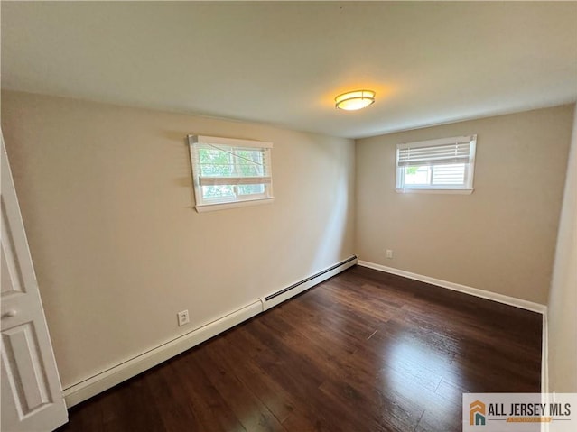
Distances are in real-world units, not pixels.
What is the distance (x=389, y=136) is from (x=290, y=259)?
2335mm

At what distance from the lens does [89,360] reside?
5.61ft

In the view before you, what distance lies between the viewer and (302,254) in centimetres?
323

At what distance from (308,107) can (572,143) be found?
2.32 m

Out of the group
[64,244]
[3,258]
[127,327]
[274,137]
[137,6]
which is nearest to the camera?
[137,6]

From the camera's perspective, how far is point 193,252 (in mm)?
2184

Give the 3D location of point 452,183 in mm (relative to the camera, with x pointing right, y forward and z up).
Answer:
(2115, 2949, 419)

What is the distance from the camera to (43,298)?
4.98ft

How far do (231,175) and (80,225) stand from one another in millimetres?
1284

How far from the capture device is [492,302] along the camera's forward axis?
8.97ft

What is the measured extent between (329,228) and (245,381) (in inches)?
91.7

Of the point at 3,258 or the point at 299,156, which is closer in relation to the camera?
the point at 3,258

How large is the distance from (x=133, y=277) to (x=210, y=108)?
5.02ft

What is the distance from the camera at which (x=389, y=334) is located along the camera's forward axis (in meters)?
2.28

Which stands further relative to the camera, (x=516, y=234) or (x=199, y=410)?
(x=516, y=234)

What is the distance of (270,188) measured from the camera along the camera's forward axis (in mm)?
2721

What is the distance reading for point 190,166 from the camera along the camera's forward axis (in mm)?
2084

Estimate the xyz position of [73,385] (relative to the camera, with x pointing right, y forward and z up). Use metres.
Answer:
(-1.54, 1.66, -1.22)

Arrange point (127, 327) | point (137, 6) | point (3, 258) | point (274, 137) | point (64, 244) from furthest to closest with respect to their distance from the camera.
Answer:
1. point (274, 137)
2. point (127, 327)
3. point (64, 244)
4. point (3, 258)
5. point (137, 6)

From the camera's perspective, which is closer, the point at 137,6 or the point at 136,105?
the point at 137,6

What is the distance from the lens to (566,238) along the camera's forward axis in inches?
66.8

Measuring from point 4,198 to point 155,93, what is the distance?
103cm

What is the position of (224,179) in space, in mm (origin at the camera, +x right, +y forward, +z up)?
(-626, 2252, 363)
